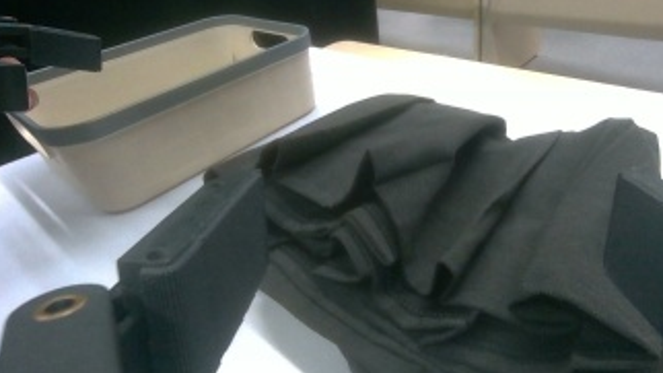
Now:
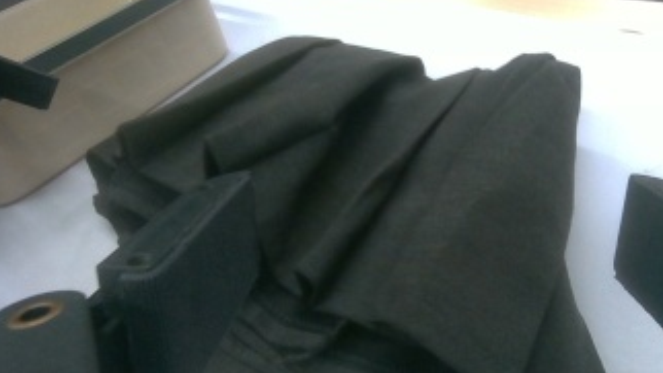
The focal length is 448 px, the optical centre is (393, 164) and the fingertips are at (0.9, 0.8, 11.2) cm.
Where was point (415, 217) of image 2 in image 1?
[535, 232]
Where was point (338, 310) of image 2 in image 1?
[470, 302]
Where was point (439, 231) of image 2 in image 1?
[571, 235]
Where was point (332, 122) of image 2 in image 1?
[453, 156]
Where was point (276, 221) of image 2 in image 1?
[412, 226]
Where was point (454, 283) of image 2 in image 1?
[593, 270]
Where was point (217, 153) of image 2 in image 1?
[375, 164]
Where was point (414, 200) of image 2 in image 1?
[525, 224]
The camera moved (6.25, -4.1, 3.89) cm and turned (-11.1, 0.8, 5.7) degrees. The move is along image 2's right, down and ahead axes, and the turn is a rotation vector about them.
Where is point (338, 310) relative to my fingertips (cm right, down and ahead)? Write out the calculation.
Same point in image 1: (470, 302)
Lens distortion: small
Without the rotation = (470, 302) rotated by (11.1, -0.8, -5.7) degrees = (469, 204)
Parallax in x = 469 − 338 = 131 px
Pixels from centre = 469 − 393 = 76 px
Depth = (focal length × move right − pixels from centre × move ahead) ÷ parallax = (448 × 6.25 − 76 × 3.89) ÷ 131 = (2800 − 295.64) ÷ 131 = 2504.36 ÷ 131 = 19.1 cm
Right of the camera = (x − centre x) × depth ÷ focal length = (338 − 393) × 19.1 ÷ 448 = -2.3 cm
Down from the camera = (y − centre y) × depth ÷ focal length = (310 − 164) × 19.1 ÷ 448 = 6.2 cm
Offset = (right, down, depth) − fingertips = (-2.3, 6.2, 19.1) − (0.9, 0.8, 11.2) = (-3.2, 5.4, 7.9) cm
Is that point where the fingertips would close? no
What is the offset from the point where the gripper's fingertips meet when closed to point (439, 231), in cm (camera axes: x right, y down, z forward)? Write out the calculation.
Same point in image 1: (571, 235)
Lens distortion: small
Without the rotation = (571, 235) rotated by (11.1, -0.8, -5.7) degrees = (564, 130)
Parallax in x = 564 − 439 = 125 px
Pixels from centre = 564 − 393 = 171 px
Depth = (focal length × move right − pixels from centre × move ahead) ÷ parallax = (448 × 6.25 − 171 × 3.89) ÷ 125 = (2800 − 665.19) ÷ 125 = 2134.81 ÷ 125 = 17.1 cm
Right of the camera = (x − centre x) × depth ÷ focal length = (439 − 393) × 17.1 ÷ 448 = 1.8 cm
Down from the camera = (y − centre y) × depth ÷ focal length = (231 − 164) × 17.1 ÷ 448 = 2.6 cm
Offset = (right, down, depth) − fingertips = (1.8, 2.6, 17.1) − (0.9, 0.8, 11.2) = (0.9, 1.8, 5.9) cm
Is that point where the fingertips would close? no
